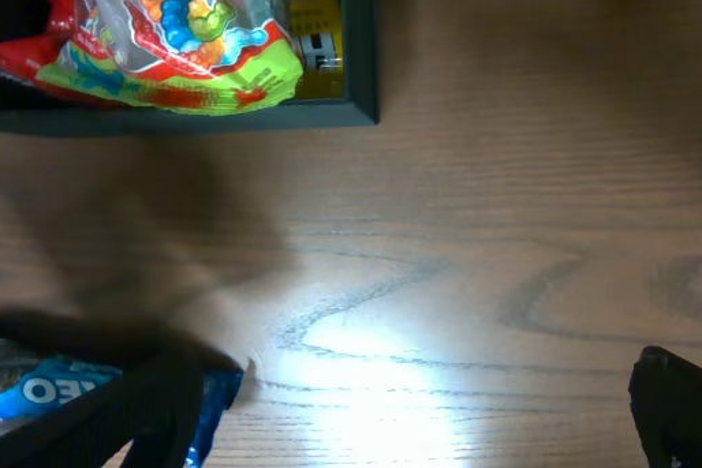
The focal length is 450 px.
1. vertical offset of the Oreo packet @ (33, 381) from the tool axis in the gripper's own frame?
Down by 116 mm.
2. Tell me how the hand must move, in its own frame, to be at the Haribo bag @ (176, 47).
Left by 92 mm, up by 62 mm, forward by 109 mm.
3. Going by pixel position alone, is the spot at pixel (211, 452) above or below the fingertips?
Below.
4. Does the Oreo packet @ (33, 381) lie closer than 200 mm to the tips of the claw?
No.
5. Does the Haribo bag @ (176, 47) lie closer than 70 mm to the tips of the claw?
No.
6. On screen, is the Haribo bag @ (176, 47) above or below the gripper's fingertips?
Above.
